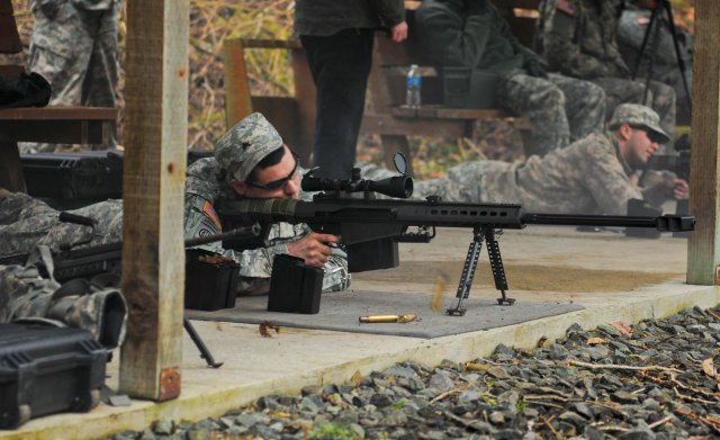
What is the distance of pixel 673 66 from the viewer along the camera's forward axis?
31.8m

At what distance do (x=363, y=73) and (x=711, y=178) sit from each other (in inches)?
155

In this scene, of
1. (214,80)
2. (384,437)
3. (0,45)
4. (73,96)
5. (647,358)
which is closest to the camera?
(384,437)

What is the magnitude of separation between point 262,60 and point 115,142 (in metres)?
12.4

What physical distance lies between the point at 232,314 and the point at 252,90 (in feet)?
74.5

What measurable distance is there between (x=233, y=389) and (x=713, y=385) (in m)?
3.17

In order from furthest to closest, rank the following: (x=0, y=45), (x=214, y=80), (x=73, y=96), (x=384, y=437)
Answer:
1. (x=214, y=80)
2. (x=73, y=96)
3. (x=0, y=45)
4. (x=384, y=437)

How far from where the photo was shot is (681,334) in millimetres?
14516

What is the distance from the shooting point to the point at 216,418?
927 centimetres

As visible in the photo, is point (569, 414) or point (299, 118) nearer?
point (569, 414)

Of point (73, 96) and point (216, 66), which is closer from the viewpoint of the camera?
point (73, 96)

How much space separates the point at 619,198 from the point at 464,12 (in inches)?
170

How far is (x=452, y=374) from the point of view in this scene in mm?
11320

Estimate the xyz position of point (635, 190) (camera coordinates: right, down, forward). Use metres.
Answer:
(2.04, -0.22, 22.67)

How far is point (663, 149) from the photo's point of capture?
29172mm

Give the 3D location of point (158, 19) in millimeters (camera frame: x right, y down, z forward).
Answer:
(-584, -579, 8828)

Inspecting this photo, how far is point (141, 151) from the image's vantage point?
895cm

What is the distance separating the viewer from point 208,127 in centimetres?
3372

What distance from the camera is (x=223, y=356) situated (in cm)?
1061

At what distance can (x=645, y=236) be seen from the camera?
2262cm

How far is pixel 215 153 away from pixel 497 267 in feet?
4.71

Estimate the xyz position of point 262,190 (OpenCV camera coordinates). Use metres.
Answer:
(-0.44, -0.13, 13.73)
